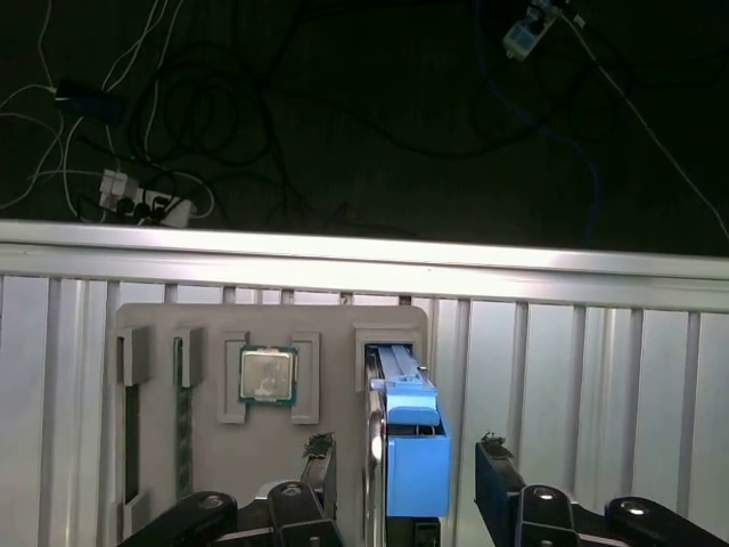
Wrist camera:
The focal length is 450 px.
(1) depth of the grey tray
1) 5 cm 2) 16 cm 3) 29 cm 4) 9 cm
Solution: 3)
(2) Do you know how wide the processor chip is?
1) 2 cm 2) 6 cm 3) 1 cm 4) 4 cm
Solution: 4)
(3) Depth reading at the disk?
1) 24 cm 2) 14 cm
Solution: 2)
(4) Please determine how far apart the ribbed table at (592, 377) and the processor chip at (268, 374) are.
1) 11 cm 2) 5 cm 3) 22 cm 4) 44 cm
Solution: 3)
